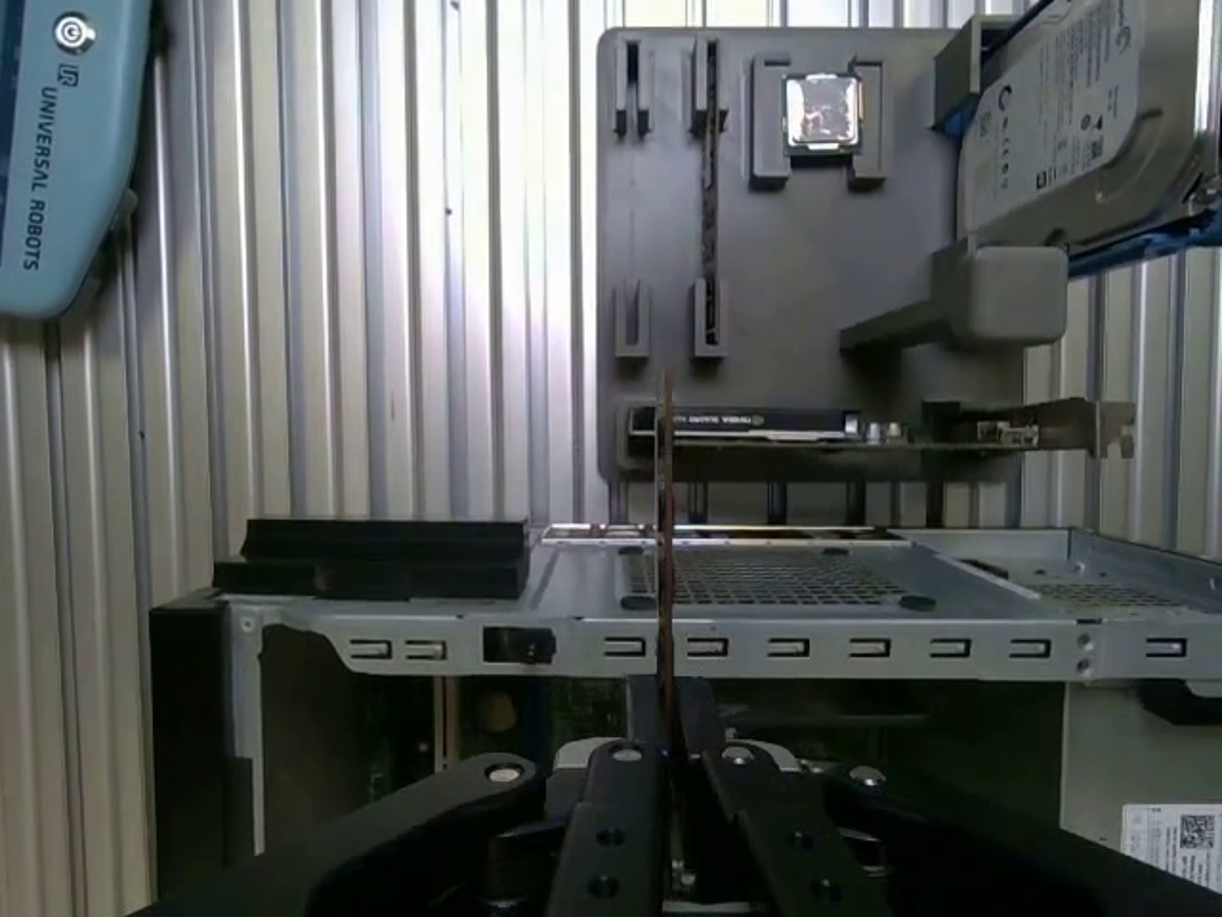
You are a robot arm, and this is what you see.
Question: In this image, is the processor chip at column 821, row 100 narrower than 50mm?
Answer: Yep.

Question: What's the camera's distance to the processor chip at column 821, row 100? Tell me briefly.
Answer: About 343mm from the camera.

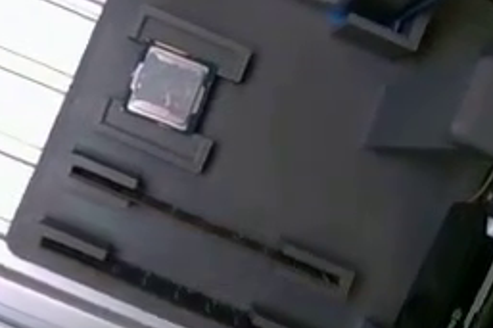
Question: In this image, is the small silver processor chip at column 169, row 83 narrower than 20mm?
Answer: Nope.

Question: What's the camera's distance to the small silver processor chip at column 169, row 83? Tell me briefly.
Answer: About 358mm from the camera.

